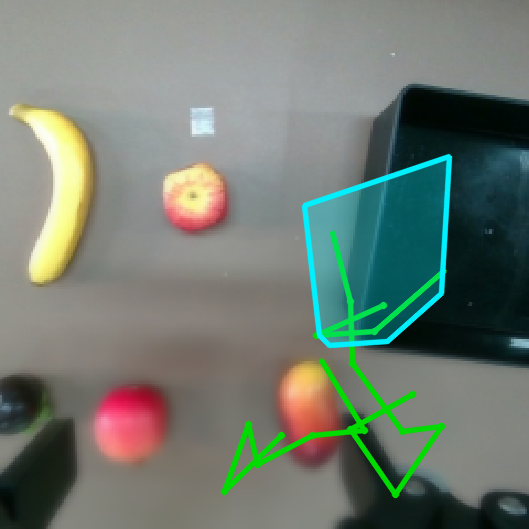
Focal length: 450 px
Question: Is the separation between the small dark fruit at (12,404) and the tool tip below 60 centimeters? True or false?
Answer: True.

